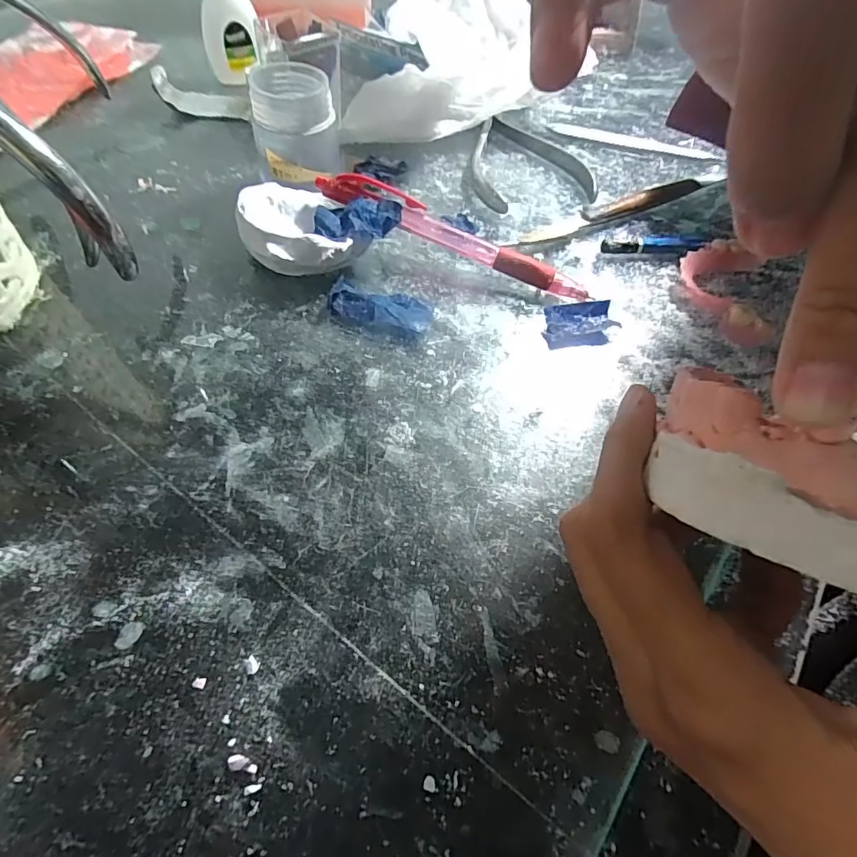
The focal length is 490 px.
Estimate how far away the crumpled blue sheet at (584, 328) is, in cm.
22.2
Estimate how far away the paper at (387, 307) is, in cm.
21.9
